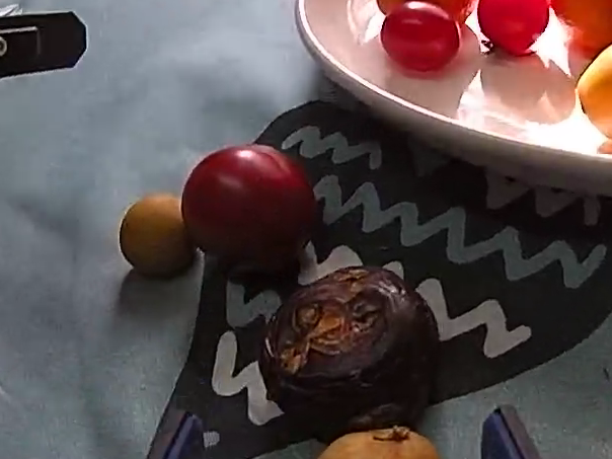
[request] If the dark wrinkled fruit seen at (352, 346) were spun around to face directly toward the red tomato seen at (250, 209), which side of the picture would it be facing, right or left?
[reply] Left
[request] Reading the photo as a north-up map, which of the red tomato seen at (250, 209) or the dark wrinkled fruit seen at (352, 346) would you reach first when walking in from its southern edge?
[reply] The dark wrinkled fruit
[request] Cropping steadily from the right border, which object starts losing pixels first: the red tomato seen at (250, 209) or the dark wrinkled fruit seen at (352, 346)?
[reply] The dark wrinkled fruit
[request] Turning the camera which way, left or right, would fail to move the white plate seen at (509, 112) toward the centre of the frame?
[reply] Left
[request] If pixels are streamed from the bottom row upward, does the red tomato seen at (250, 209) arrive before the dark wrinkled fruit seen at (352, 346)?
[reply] No
